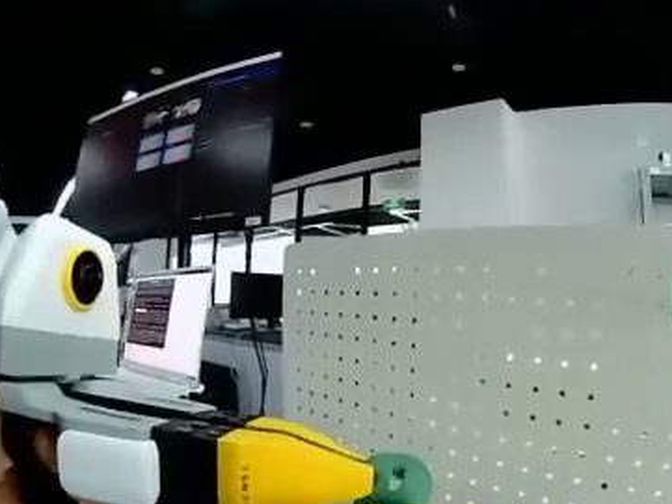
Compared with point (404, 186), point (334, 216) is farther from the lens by 71 centimeters.
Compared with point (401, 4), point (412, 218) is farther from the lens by 173 centimeters.
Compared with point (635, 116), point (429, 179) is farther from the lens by 92 centimeters.
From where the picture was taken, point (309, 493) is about 9 centimeters away.
